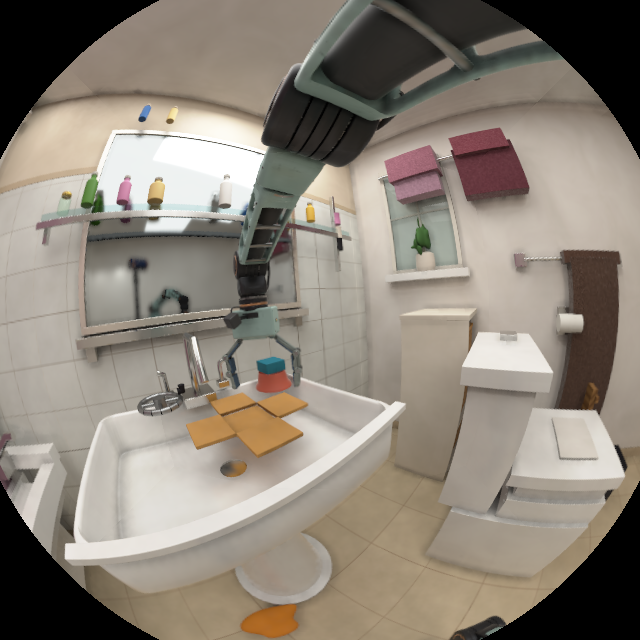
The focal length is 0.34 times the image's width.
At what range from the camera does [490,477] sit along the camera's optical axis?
0.360m

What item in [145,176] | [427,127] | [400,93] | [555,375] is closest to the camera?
[400,93]

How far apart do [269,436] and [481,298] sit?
1346 mm

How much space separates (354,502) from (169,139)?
220.9 centimetres

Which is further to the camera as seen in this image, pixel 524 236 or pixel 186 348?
pixel 524 236

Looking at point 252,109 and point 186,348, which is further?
point 252,109

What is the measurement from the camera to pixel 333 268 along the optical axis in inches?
58.00

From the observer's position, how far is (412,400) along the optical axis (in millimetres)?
1056

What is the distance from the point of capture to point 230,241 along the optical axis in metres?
0.958

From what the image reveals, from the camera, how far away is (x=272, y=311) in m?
0.431

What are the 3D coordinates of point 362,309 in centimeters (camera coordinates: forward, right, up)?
(171.3, 34.2, 8.5)

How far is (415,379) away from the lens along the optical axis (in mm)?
1037

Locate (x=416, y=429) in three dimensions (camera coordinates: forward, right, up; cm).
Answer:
(104.2, 55.3, -62.8)

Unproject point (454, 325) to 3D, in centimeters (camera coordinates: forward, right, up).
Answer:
(86.4, 62.1, -2.5)

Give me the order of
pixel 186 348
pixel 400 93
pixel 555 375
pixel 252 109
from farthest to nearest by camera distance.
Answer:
pixel 252 109
pixel 555 375
pixel 186 348
pixel 400 93

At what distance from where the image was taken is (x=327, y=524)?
76.1 centimetres

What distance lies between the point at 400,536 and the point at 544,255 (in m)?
1.684

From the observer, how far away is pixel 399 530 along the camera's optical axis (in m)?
0.650

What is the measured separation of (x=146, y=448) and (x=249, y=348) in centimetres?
70.0

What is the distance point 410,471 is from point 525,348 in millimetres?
1095

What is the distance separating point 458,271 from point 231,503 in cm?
145.0

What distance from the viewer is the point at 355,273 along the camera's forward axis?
164.7cm
